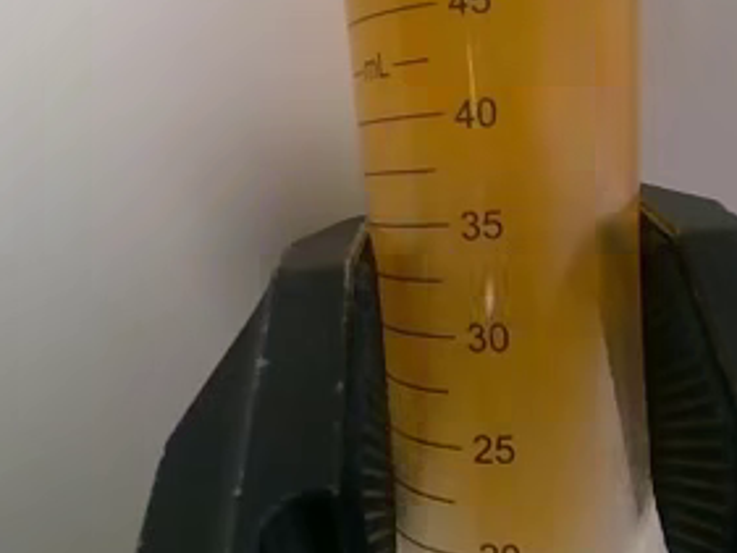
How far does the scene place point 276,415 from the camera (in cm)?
7.0

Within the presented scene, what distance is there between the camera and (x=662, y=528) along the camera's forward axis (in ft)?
0.297

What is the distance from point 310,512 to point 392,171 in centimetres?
3.2

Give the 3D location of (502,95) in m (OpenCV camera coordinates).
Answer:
(0.011, -0.014, 0.080)

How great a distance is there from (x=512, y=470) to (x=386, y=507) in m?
0.012

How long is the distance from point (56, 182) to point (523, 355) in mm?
46

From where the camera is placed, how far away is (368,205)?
92 millimetres

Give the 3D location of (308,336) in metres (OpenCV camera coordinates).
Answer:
(-0.004, 0.004, 0.078)

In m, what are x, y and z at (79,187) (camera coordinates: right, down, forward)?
(-0.027, -0.008, 0.098)

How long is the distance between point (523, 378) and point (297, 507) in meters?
0.027

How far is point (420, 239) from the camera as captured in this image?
86 millimetres

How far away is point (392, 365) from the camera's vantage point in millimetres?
93

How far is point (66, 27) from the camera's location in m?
0.094

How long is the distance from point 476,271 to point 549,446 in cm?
1.7

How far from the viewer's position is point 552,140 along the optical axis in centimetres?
8.1

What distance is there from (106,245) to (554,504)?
1.87 inches

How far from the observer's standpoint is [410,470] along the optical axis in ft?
0.310

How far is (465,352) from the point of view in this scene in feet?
0.285
